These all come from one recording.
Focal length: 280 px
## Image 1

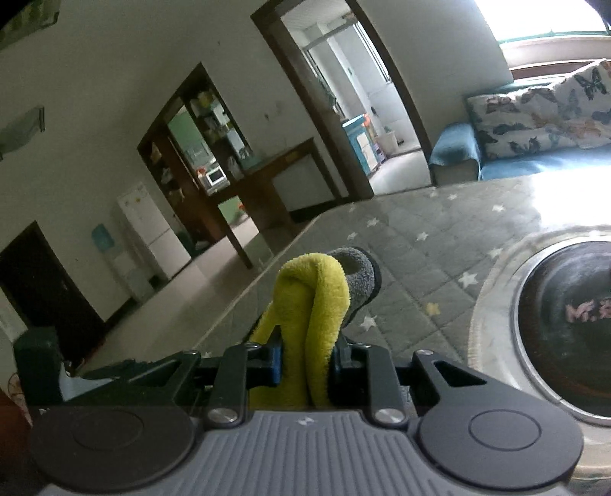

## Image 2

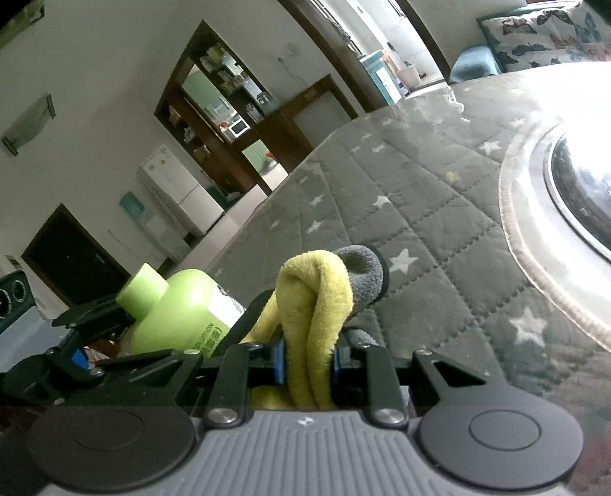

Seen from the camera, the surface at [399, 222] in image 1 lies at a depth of 0.5 m.
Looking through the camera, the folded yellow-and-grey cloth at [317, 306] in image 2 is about 0.1 m away.
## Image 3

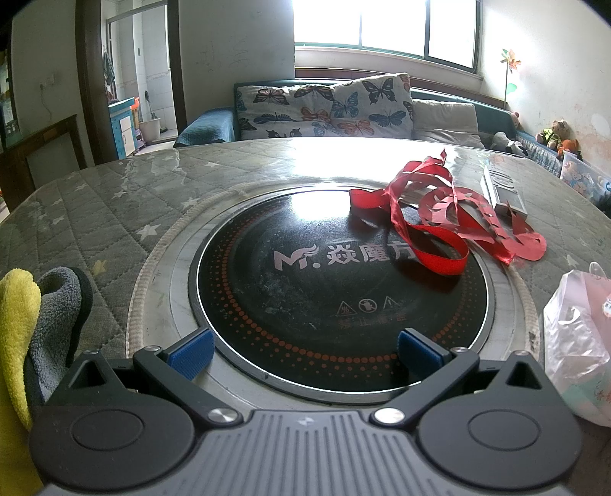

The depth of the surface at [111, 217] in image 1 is 3.5 m.
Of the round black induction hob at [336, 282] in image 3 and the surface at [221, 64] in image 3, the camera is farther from the surface at [221, 64] in image 3.
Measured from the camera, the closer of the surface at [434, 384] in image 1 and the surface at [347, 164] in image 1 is the surface at [434, 384] in image 1.
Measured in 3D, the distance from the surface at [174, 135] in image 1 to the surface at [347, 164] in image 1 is 2.7 m.
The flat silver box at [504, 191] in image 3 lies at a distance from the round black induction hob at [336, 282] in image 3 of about 0.3 m.
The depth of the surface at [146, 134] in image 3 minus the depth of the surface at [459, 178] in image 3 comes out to 2.6 m.
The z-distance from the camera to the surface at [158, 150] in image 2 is 3.6 m.
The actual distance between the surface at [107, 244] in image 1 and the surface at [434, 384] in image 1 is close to 4.5 m.
